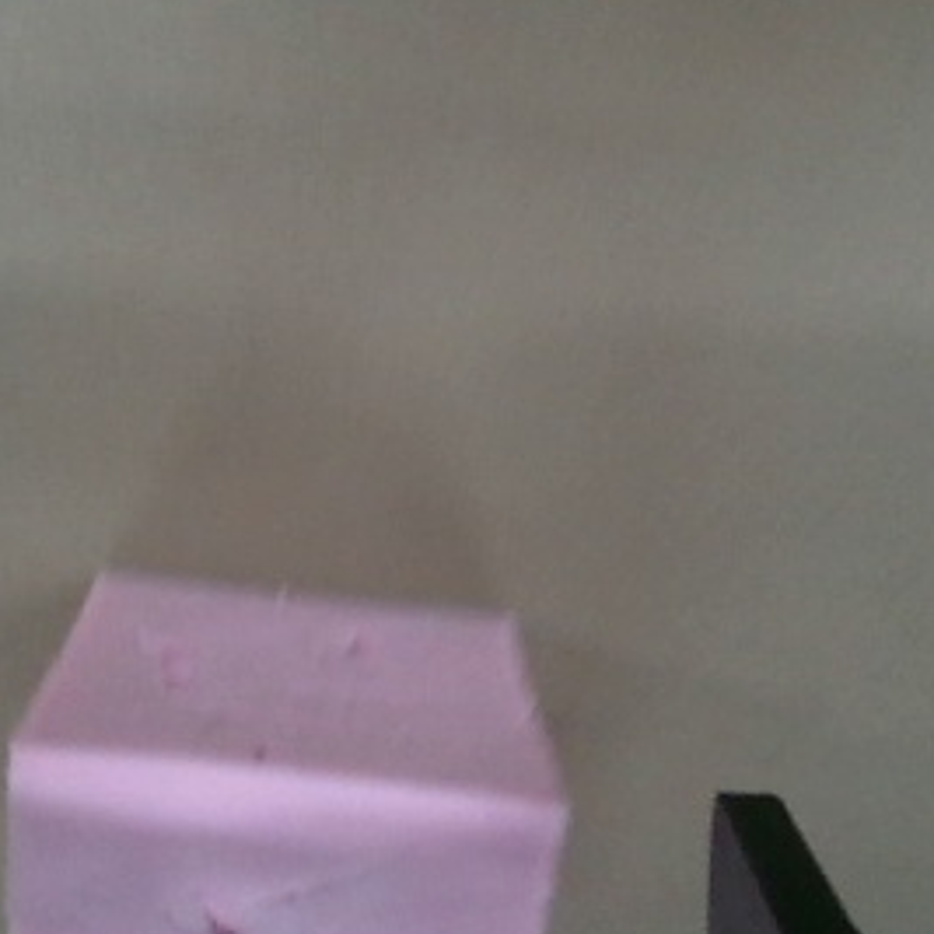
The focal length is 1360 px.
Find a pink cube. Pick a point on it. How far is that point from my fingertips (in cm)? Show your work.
Where the fingertips would meet: pixel (310, 870), depth ~ 16.4 cm
Pink cube: pixel (285, 907), depth ~ 14.5 cm
Forward = object depth - fingertip depth = 14.5 - 16.4 = -1.9 cm
Right of the fingertips ~ -0.2 cm
Down from the fingertips ~ -0.3 cm
Straight-line distance = sqrt(forward**2 + right**2 + down**2) = sqrt((-1.9)**2 + (-0.2)**2 + (-0.3)**2) = 1.9 cm
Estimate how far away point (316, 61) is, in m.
0.19
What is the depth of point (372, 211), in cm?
19.7
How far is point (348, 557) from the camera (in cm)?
20.5
